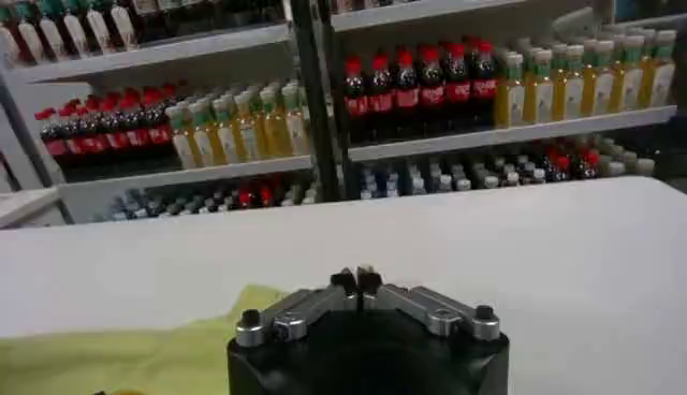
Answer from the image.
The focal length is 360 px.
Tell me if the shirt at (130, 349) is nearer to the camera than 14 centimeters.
No
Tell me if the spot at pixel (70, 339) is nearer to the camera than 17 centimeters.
No
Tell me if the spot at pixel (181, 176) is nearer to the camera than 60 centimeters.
No
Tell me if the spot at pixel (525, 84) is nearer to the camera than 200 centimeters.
Yes
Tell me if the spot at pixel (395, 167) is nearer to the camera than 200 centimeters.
Yes
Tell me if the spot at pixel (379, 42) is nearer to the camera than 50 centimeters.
No
